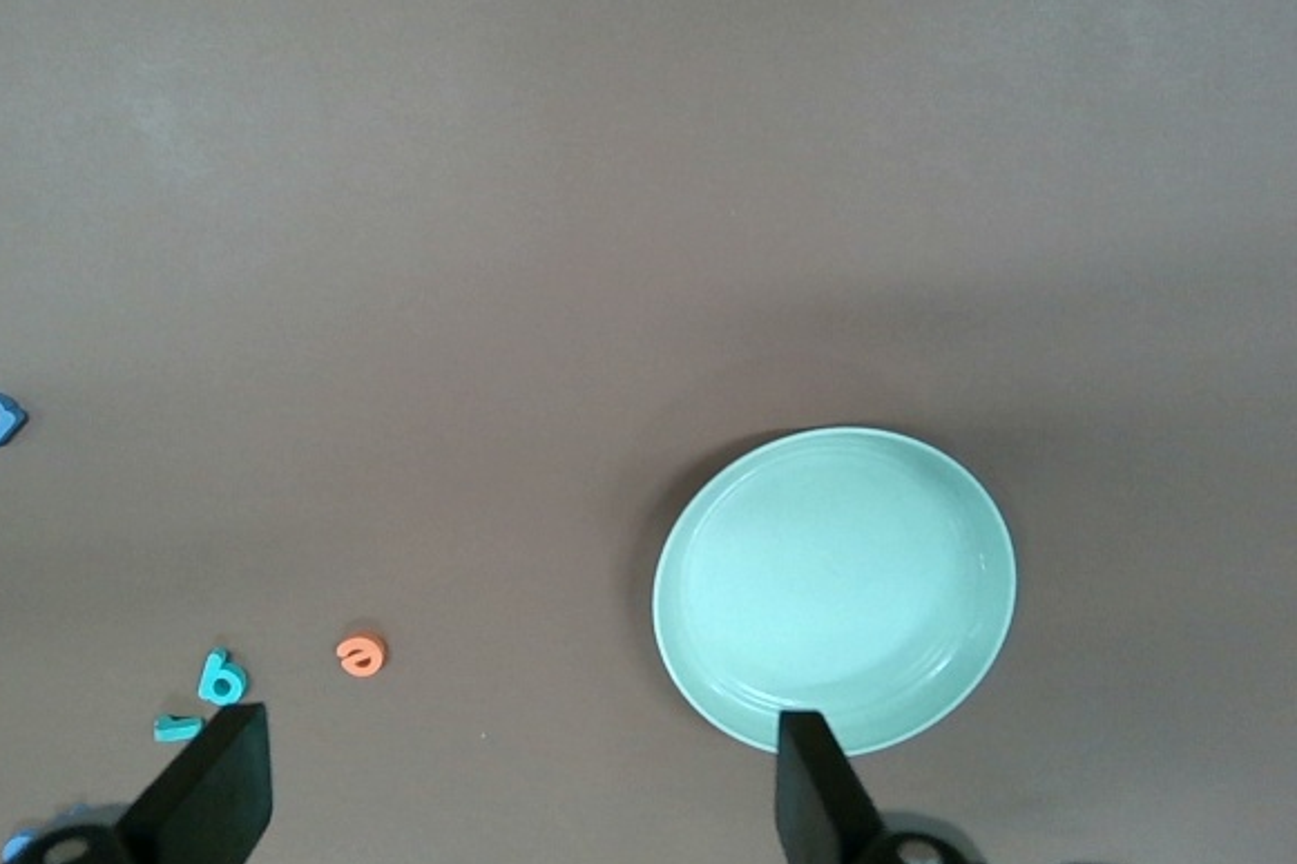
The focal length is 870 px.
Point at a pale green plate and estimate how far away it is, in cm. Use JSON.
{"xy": [838, 572], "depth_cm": 48.9}
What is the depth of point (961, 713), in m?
0.52
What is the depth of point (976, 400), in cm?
46.7
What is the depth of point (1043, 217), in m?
0.44
